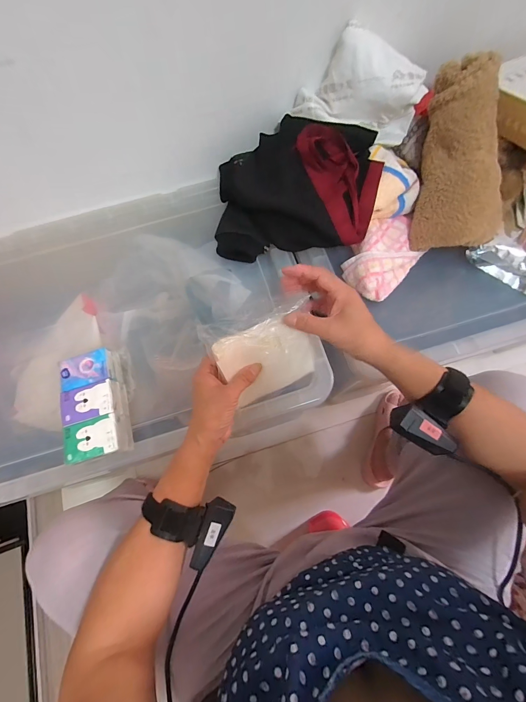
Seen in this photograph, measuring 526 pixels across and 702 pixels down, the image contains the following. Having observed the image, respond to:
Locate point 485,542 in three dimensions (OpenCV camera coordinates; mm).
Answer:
(277, 238, 378)

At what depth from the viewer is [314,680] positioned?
228 mm

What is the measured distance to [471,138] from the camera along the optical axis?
450 mm

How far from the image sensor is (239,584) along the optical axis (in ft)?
1.422

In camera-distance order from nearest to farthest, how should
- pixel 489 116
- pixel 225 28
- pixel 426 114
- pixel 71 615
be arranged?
pixel 71 615
pixel 489 116
pixel 426 114
pixel 225 28

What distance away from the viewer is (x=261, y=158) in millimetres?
512

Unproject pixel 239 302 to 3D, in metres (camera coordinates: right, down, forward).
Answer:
(-0.042, -0.086, 0.537)

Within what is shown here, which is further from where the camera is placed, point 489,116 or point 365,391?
point 365,391

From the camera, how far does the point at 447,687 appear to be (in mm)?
201

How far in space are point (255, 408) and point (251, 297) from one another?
0.200 m

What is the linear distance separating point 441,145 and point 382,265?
202 mm

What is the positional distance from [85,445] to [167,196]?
478mm

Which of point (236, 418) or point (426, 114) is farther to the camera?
point (426, 114)

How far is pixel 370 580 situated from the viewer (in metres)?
0.295

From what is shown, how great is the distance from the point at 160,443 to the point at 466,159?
2.085ft

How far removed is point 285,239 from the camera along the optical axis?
54.7 cm

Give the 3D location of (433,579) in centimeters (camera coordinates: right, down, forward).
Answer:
(16.4, 22.0, 29.3)

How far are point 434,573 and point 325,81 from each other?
26.90 inches

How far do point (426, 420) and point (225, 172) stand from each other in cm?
53.5

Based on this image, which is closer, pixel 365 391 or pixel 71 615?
pixel 71 615

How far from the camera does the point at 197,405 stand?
0.362m

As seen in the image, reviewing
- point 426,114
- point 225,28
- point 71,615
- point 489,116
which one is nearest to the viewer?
point 71,615

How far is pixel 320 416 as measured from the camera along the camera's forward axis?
843mm
